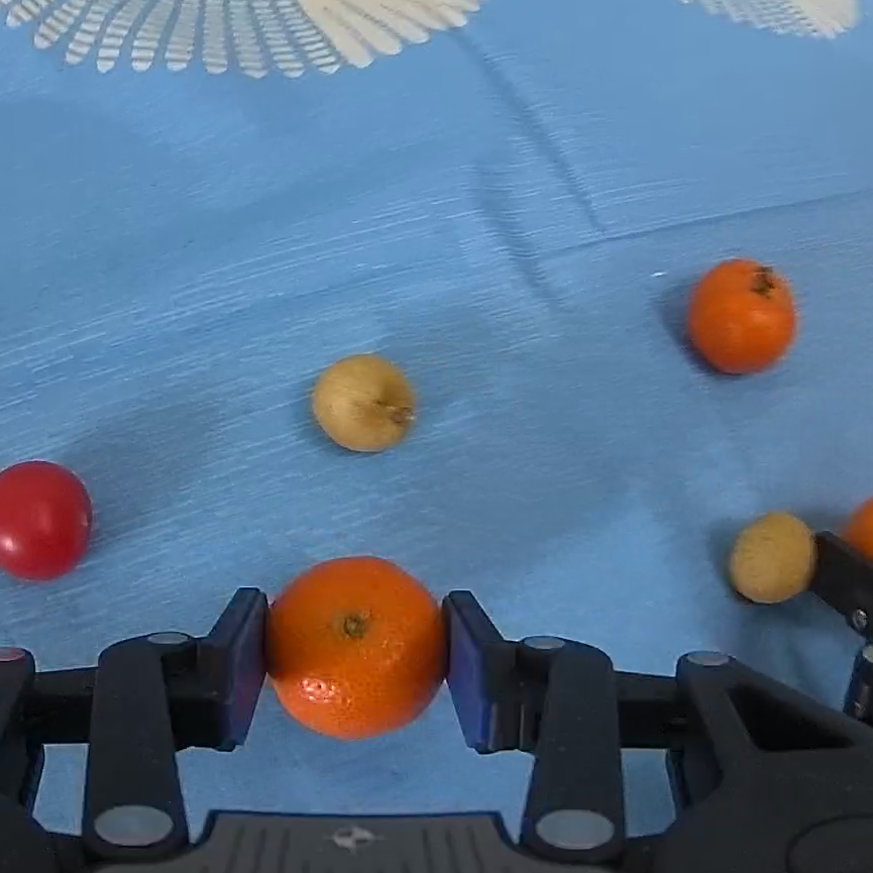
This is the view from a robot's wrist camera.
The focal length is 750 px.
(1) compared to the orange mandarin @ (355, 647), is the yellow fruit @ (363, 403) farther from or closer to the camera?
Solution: farther
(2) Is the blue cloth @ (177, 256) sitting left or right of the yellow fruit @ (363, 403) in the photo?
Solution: left
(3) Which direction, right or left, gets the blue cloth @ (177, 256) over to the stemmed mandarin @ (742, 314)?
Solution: right
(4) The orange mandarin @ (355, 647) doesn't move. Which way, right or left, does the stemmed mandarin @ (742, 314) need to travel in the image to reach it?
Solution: left
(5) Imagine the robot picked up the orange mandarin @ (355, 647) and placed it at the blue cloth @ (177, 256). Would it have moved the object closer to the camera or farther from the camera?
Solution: farther
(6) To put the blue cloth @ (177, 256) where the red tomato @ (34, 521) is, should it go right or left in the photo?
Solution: left
